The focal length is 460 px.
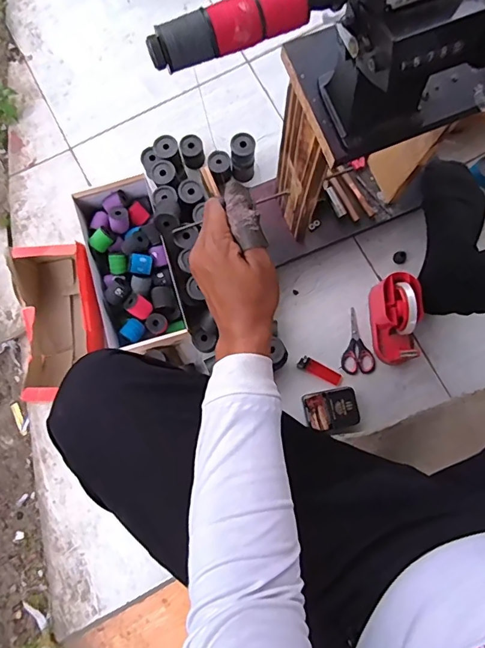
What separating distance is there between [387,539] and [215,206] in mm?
386

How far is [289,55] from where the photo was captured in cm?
50.5

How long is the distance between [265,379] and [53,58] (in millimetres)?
874

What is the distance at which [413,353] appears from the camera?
0.78 meters

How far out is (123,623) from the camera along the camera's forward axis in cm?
77.4

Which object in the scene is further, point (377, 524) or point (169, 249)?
point (169, 249)

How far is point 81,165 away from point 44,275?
0.23m

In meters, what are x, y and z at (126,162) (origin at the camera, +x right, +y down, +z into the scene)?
(-0.230, -0.319, 0.904)

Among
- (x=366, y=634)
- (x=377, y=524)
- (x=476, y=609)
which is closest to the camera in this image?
(x=476, y=609)

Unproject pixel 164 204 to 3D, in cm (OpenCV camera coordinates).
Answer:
(-13.4, -20.4, 78.1)

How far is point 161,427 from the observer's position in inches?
18.20

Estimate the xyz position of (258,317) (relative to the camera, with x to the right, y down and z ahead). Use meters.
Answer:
(0.016, -0.007, 0.446)

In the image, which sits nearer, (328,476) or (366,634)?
(366,634)

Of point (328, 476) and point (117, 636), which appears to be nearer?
point (328, 476)

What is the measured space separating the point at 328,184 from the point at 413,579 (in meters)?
0.62

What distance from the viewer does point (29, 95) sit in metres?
0.92

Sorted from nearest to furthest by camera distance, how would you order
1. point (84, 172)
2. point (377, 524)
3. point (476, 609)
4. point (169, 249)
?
point (476, 609), point (377, 524), point (169, 249), point (84, 172)

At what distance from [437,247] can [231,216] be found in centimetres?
52.1

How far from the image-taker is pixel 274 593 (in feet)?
1.17

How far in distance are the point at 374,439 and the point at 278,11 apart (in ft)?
2.06

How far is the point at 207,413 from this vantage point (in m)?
0.44

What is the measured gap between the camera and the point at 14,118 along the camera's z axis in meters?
0.91

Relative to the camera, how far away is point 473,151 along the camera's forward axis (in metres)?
0.89
